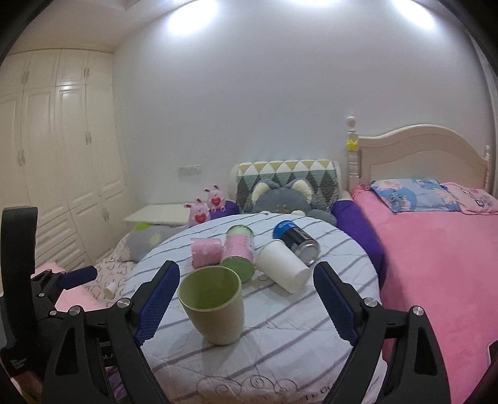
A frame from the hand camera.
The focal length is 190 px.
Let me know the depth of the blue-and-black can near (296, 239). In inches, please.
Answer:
About 14.4 in.
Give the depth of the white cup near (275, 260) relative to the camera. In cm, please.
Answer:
Its depth is about 31.7 cm.
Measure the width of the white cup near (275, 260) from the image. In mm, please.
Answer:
My estimate is 58 mm.
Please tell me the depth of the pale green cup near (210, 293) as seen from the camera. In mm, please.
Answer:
Approximately 250 mm.
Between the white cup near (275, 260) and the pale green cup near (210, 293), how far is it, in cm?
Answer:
They're about 12.6 cm apart.
